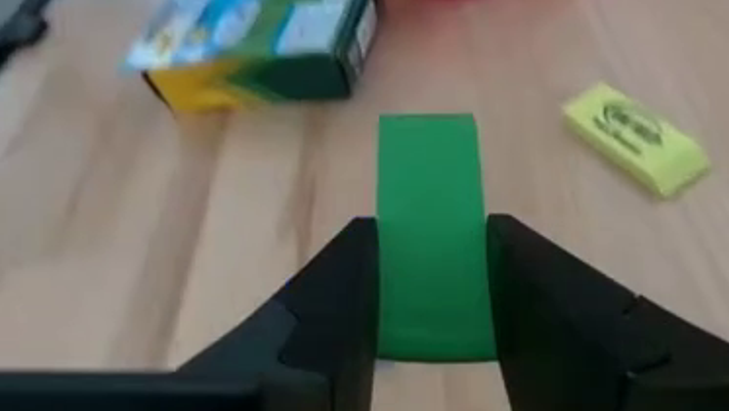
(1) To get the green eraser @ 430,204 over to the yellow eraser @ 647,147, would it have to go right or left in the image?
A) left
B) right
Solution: B)
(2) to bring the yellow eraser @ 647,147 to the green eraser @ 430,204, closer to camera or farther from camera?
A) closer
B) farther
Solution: A)
